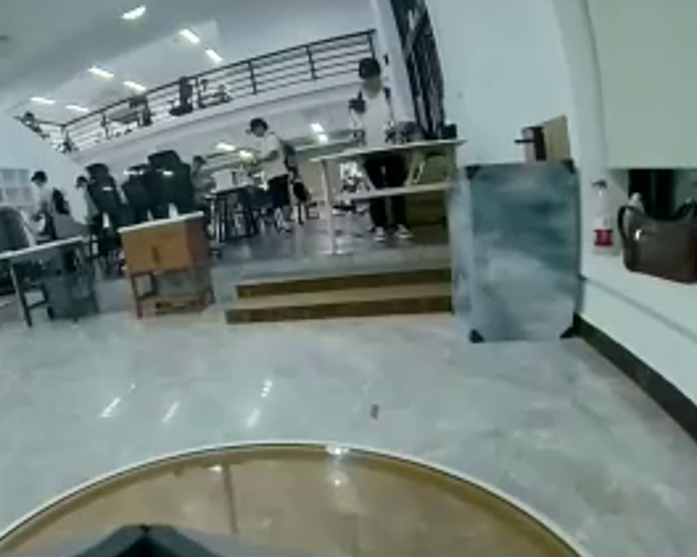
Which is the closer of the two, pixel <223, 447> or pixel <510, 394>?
pixel <223, 447>
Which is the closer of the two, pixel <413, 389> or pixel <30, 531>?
pixel <30, 531>
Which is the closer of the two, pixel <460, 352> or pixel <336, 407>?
pixel <336, 407>
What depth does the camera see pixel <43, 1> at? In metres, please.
2.28 m
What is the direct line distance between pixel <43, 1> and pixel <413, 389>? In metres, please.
3.77 m
